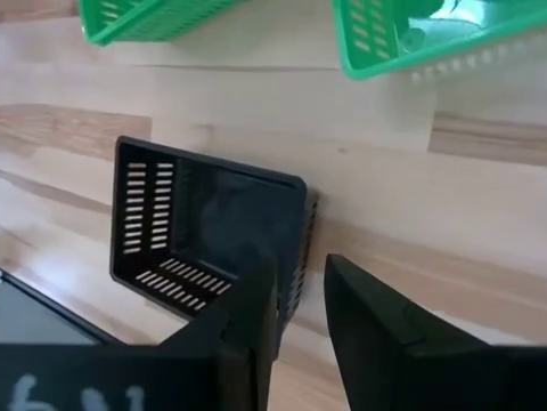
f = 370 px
Q: Say whether the spot at (228, 125) is located less than 400 millimeters from the camera that shot this. Yes or no?
A: Yes
Q: Which is farther away in this picture, the spot at (185, 332) or the spot at (514, 276)?
A: The spot at (514, 276)
Q: How far is the spot at (447, 279) from where the picture was taken? (in millimeters)
A: 217 millimeters
Q: The spot at (462, 222) — depth? (in millimeters)
A: 209 millimeters
Q: Say the depth of the spot at (524, 107). (in millimeters)
A: 188 millimeters
